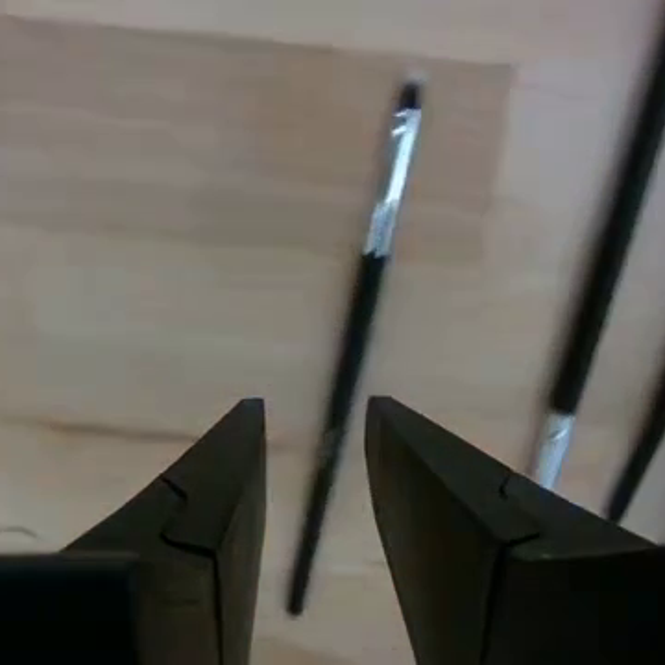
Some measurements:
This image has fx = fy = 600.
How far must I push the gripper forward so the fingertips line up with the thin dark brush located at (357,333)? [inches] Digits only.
1.7
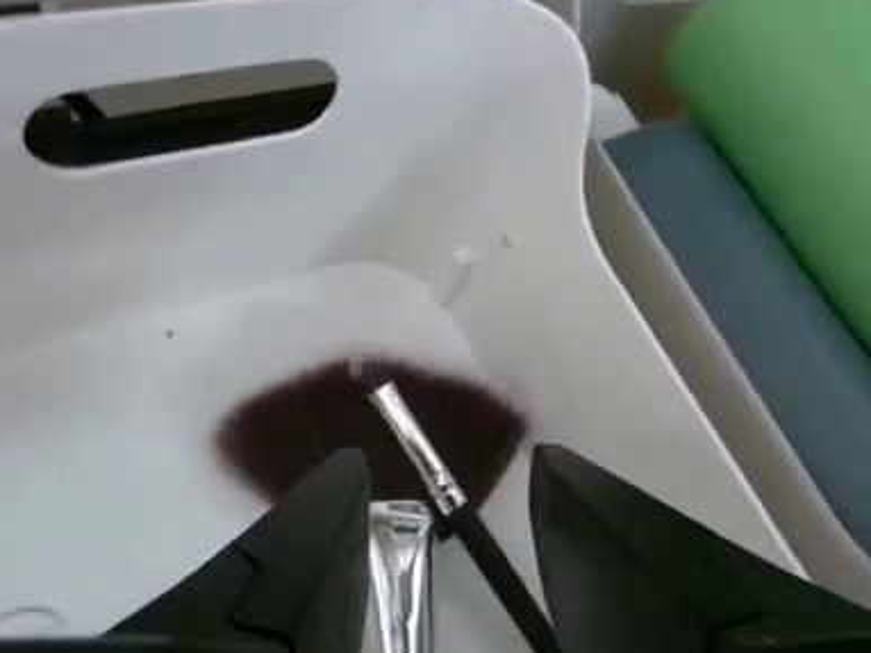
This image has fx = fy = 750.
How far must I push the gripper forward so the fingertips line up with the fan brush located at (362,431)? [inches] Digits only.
2.3
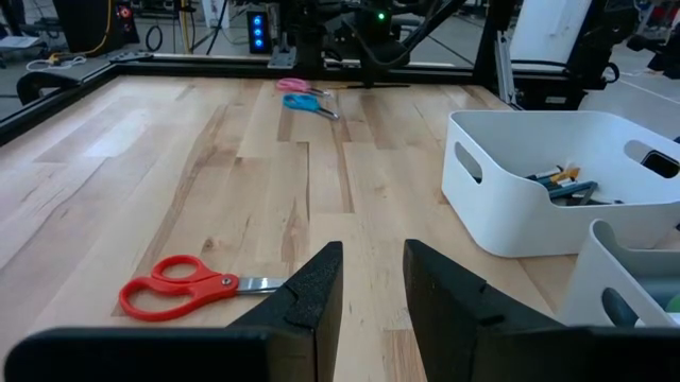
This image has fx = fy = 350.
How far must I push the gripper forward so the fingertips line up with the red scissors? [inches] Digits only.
4.2
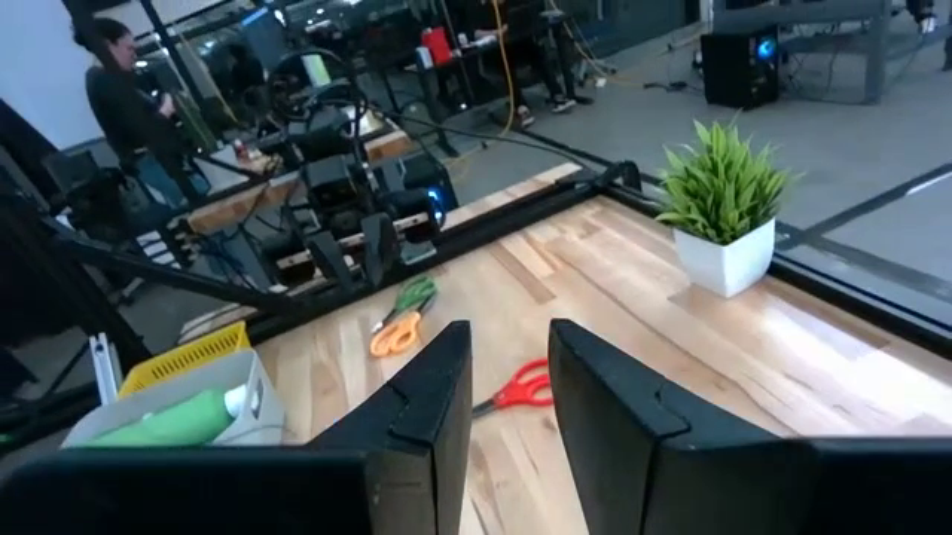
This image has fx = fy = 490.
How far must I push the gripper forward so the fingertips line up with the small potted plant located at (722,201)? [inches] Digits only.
13.5
